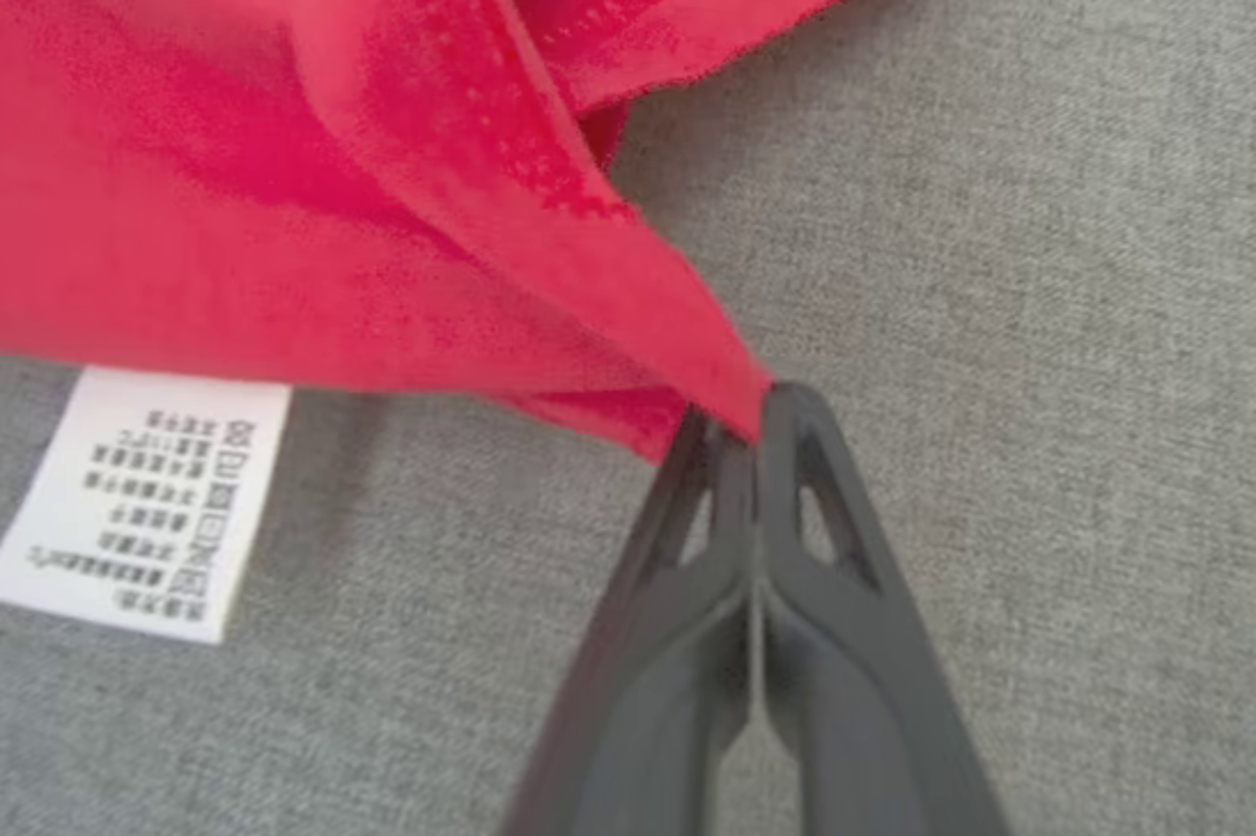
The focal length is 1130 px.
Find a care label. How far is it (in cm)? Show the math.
Location: (125, 545)
Endpoints: (103, 620), (165, 375)
Size in pixels = sqrt((165 - 103)**2 + (620 - 375)**2) = 253 px
Real size ~ 2.9 cm
Depth = focal length * real size / size in pixels = 1130 * 2.9 / 253 = 13.0 cm
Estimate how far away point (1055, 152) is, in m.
0.156
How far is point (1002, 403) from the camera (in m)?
0.142
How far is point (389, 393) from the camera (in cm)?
14.3
